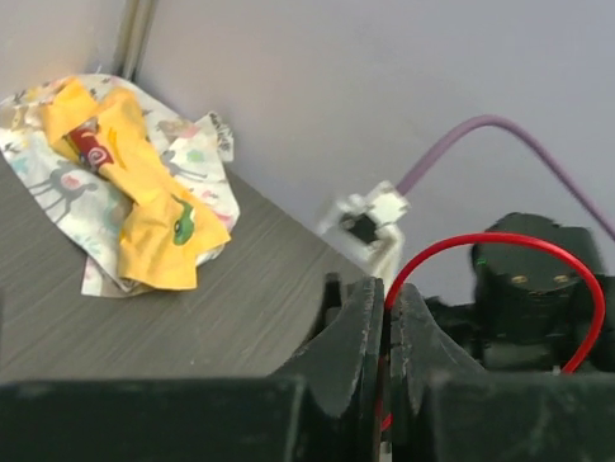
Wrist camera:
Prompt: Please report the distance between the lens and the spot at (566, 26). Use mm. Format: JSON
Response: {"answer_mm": 581}

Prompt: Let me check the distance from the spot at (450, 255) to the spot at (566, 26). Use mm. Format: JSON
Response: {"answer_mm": 363}

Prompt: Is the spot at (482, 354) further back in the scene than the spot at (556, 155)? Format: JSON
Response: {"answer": false}

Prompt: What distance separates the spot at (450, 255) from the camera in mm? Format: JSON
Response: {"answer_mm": 809}

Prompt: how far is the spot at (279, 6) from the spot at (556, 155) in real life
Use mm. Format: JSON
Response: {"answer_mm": 419}

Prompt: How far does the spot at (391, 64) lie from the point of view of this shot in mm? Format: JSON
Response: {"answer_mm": 709}

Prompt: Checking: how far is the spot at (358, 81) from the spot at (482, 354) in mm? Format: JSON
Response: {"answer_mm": 510}

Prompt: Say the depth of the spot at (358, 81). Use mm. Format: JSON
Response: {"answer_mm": 747}

